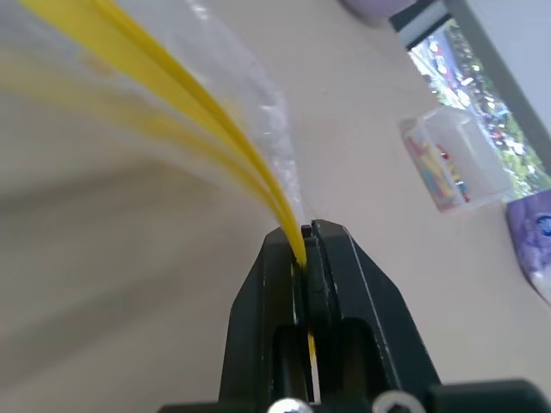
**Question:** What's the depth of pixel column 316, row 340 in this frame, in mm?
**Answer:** 65

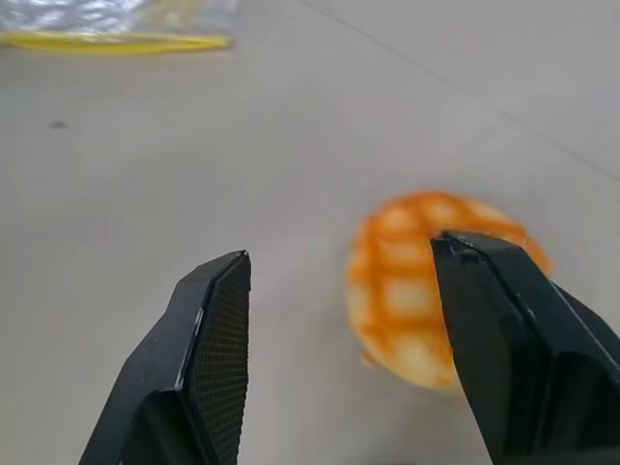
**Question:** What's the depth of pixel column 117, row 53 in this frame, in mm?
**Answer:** 295

